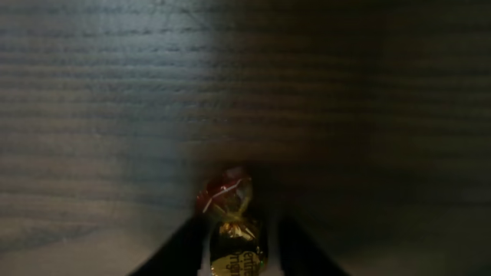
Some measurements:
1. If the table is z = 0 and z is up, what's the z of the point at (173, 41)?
0.0cm
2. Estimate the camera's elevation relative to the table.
7.4cm
